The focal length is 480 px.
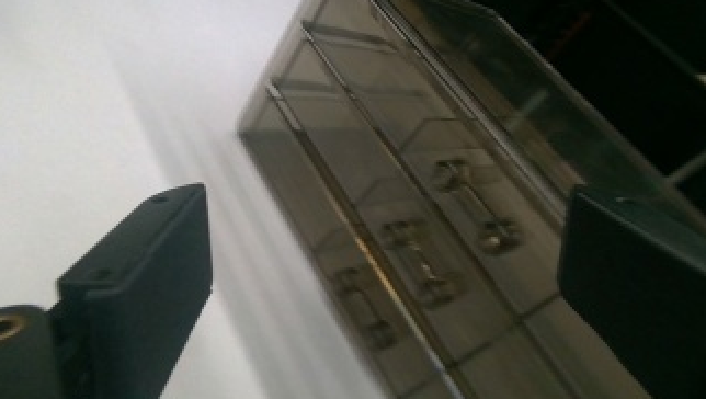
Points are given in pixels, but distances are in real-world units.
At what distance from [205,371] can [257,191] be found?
9.1 cm

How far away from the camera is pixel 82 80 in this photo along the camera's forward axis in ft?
0.707

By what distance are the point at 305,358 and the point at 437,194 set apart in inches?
3.22

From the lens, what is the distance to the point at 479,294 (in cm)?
16.1

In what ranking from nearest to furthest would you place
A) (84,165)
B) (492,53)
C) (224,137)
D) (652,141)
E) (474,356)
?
(474,356) → (84,165) → (224,137) → (492,53) → (652,141)

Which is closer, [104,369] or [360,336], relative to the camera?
[104,369]

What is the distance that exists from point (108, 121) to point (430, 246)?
151 mm

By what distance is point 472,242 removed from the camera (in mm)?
160

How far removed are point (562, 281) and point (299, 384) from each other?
11.4 centimetres

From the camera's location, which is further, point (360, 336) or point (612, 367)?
point (360, 336)

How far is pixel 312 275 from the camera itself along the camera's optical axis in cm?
21.5

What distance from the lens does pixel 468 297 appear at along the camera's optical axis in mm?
164

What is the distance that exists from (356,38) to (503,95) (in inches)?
4.52

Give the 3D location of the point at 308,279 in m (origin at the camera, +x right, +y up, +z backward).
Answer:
(-0.020, -0.035, -0.212)

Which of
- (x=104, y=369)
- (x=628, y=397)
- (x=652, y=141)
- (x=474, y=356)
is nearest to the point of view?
(x=104, y=369)

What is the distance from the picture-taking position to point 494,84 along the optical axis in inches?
10.50

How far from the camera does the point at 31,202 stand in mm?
167

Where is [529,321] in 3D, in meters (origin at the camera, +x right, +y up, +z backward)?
(0.055, -0.038, -0.150)

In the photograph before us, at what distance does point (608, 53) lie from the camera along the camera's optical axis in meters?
1.776

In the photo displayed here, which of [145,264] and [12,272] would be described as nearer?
[145,264]

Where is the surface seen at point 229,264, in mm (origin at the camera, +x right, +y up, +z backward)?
(-51, -26, -196)

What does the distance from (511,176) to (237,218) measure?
0.395 feet

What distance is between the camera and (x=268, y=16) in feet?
1.158
